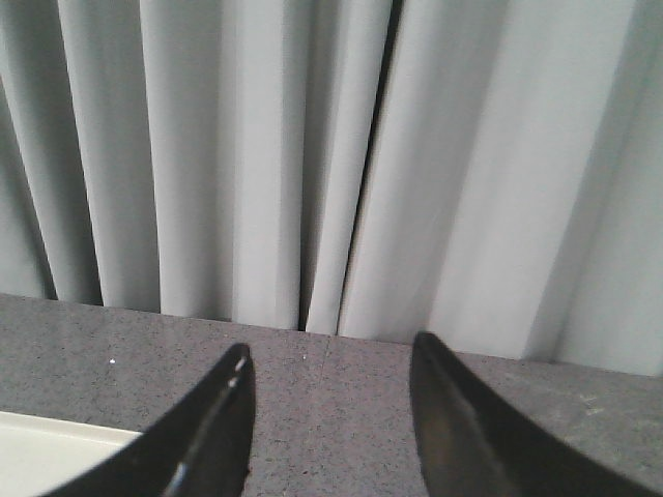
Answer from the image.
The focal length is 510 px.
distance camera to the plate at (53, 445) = 19.0 inches
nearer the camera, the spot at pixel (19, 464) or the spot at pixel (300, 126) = the spot at pixel (19, 464)
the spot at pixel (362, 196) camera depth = 23.5 inches
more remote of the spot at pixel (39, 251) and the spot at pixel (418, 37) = the spot at pixel (39, 251)
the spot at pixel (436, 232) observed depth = 24.9 inches
